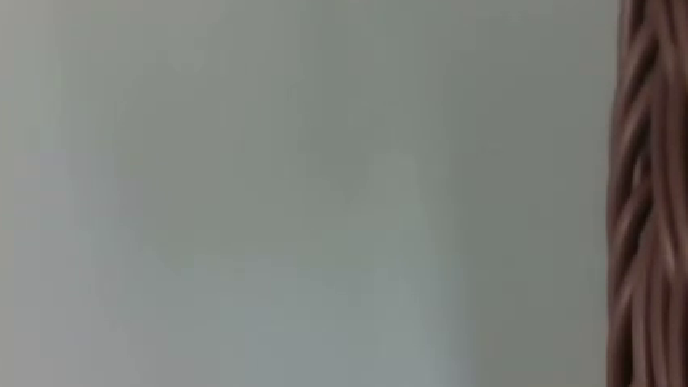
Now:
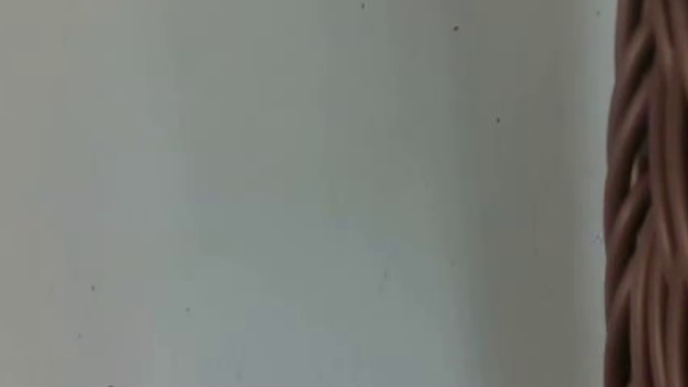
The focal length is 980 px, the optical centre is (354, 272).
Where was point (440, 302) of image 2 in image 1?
out of view
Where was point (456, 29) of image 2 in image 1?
out of view
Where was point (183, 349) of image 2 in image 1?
out of view
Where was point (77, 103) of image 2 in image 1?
out of view
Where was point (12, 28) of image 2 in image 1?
out of view
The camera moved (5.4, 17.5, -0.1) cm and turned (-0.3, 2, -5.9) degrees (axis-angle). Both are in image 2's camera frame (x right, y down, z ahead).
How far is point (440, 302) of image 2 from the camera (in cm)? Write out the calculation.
Match in image 1: out of view, so can't triangulate
Depth ≈ 29.5 cm
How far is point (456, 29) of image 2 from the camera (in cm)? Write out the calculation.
Match in image 1: out of view, so can't triangulate
Depth ≈ 29.0 cm
